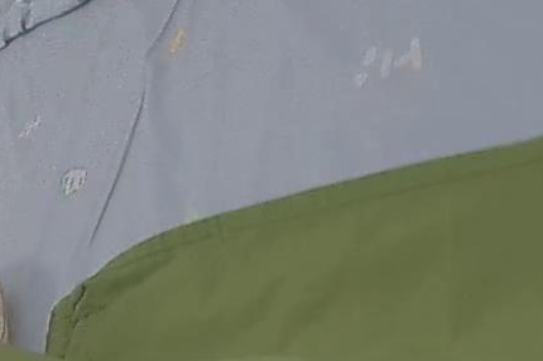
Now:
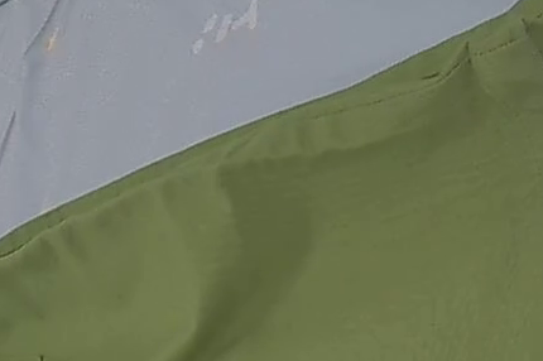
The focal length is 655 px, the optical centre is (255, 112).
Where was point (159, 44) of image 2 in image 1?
[310, 68]
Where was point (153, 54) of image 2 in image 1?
[305, 78]
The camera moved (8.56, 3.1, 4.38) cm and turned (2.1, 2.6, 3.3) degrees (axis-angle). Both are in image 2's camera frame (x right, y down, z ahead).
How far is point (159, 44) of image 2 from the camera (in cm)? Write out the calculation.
In image 1: (310, 68)
Lens distortion: small
With the camera's turn undone = (310, 68) rotated by (-2.1, -2.6, -3.3) degrees = (278, 90)
Parallax in x = 278 - 159 = 119 px
Pixels from centre = 278 - 255 = 23 px
Depth = (focal length · move right - pixels from centre · move ahead) / parallax = (655 · 8.56 - 23 · 4.38) / 119 = (5606.8 - 100.74) / 119 = 5506.06 / 119 = 46.3 cm
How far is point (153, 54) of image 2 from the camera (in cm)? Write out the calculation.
In image 1: (305, 78)
Lens distortion: small
With the camera's turn undone = (305, 78) rotated by (-2.1, -2.6, -3.3) degrees = (274, 100)
Parallax in x = 274 - 153 = 121 px
Pixels from centre = 274 - 255 = 19 px
Depth = (focal length · move right - pixels from centre · move ahead) / parallax = (655 · 8.56 - 19 · 4.38) / 121 = (5606.8 - 83.22) / 121 = 5523.58 / 121 = 45.6 cm
